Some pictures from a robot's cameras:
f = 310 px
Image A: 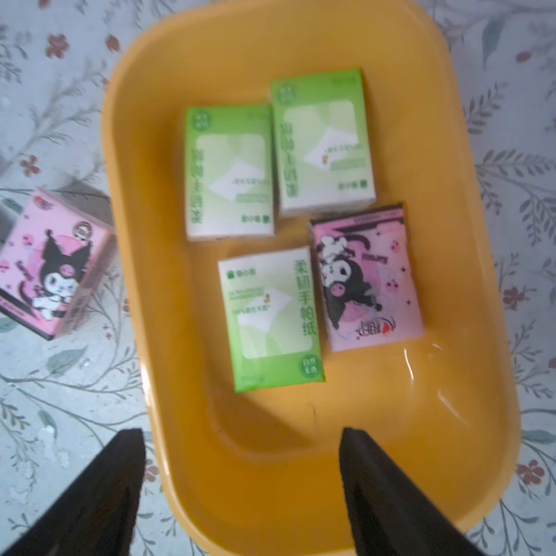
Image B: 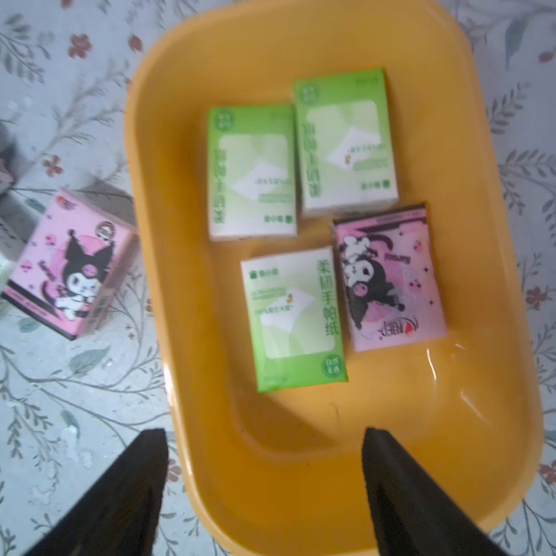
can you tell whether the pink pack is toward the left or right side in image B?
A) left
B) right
B

